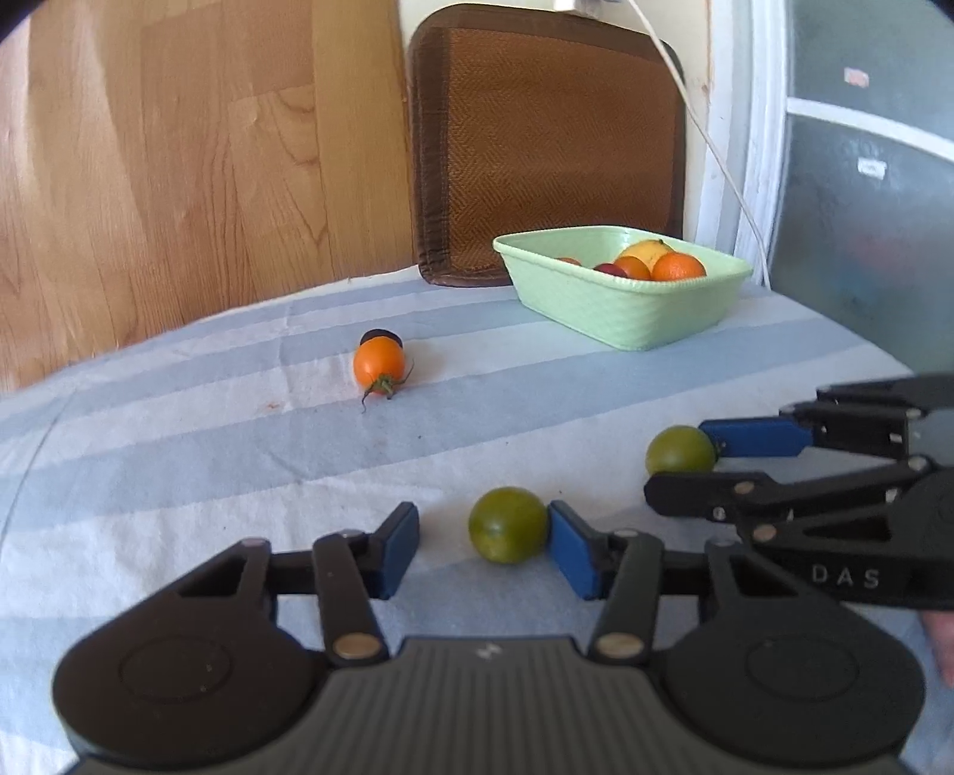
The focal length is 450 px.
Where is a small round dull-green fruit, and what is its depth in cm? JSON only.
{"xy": [508, 526], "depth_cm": 13.9}
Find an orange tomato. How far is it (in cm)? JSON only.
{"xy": [674, 267], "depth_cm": 27.1}
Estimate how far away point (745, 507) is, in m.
0.126
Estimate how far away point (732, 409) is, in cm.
23.2
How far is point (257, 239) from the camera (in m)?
0.392
